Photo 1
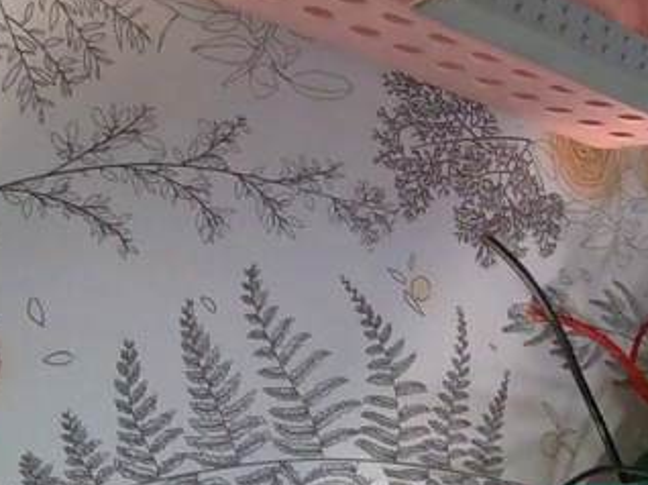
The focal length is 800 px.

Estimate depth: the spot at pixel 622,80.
About 17.5 centimeters
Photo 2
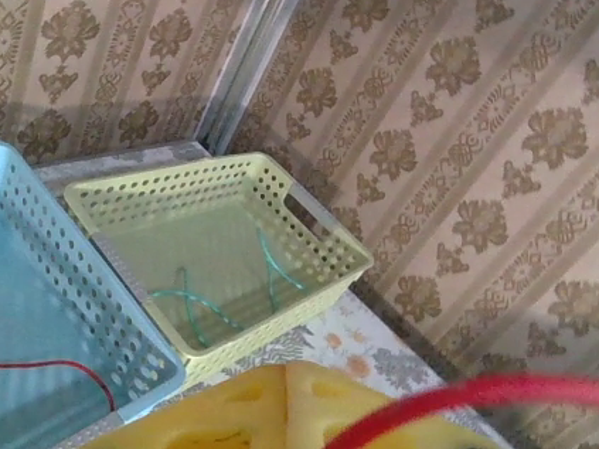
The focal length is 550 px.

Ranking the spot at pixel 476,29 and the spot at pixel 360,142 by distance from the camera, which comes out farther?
The spot at pixel 360,142
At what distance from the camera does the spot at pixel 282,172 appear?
About 70.0 centimeters
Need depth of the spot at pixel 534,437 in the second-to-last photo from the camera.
About 26.4 centimeters
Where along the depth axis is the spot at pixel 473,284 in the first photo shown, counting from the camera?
About 25.4 centimeters
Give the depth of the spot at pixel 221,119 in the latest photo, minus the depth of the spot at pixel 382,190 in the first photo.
60.4 centimeters
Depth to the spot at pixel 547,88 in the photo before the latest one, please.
About 22.4 centimeters
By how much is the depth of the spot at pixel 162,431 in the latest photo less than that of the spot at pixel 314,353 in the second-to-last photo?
15.4 centimeters
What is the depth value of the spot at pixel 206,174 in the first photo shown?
About 21.0 centimeters
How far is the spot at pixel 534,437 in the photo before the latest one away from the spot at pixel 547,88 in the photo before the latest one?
About 11.4 centimeters
